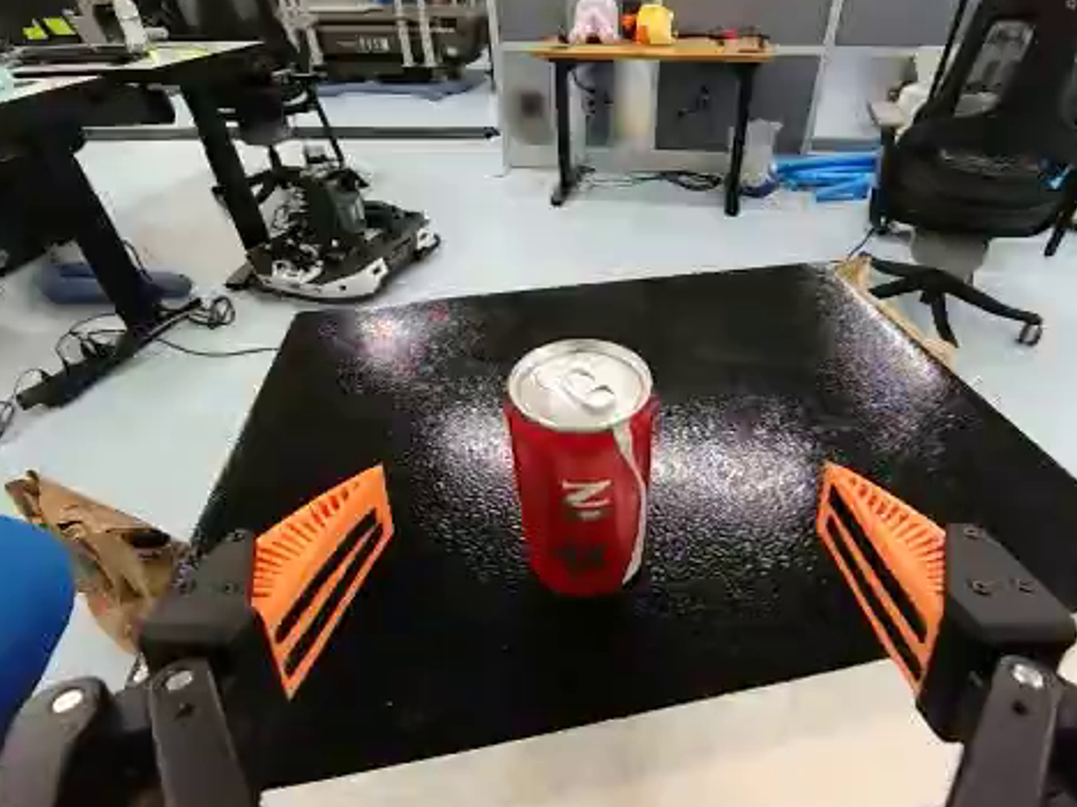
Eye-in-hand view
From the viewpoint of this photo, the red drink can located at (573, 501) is 20 cm away.
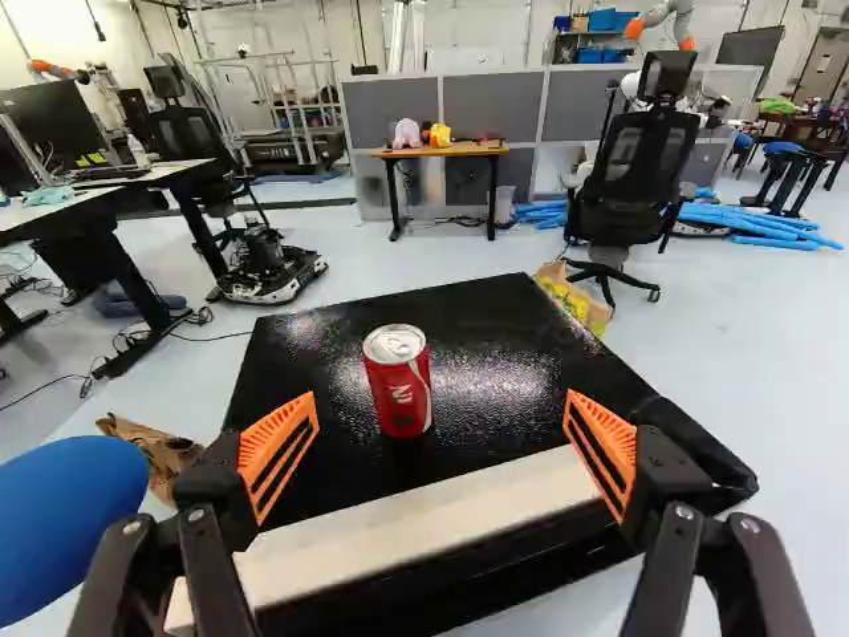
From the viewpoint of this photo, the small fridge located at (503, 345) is 42 cm away.
